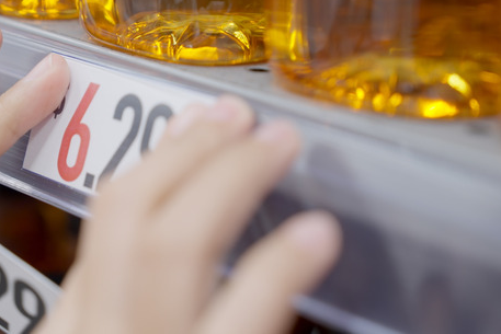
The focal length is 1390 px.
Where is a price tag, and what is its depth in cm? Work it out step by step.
Location: (102, 126)
Endpoints: (23, 168), (194, 91)
Span in pixels = sqrt((194 - 23)^2 + (168 - 91)^2) = 188 px
True span: about 5.9 cm
Depth = focal length * true span / span in pixels = 1390 * 5.9 / 188 = 43.6 cm
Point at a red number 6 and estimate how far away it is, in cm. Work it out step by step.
Location: (82, 138)
Endpoints: (66, 180), (90, 83)
Span in pixels = sqrt((90 - 66)^2 + (180 - 83)^2) = 100 px
True span: about 3.2 cm
Depth = focal length * true span / span in pixels = 1390 * 3.2 / 100 = 44.5 cm
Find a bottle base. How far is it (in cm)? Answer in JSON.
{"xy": [402, 85], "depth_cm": 41.2}
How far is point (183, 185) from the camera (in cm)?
37.2
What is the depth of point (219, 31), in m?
0.47
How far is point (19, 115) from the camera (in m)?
0.46
